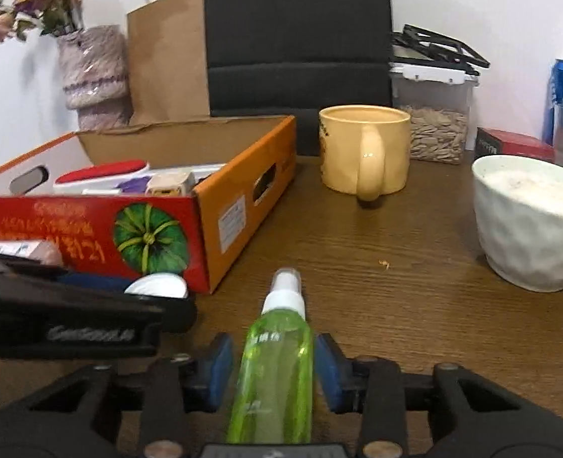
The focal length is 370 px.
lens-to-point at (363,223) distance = 12.4 inches.
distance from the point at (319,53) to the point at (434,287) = 13.2 inches.
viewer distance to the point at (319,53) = 17.2 inches.
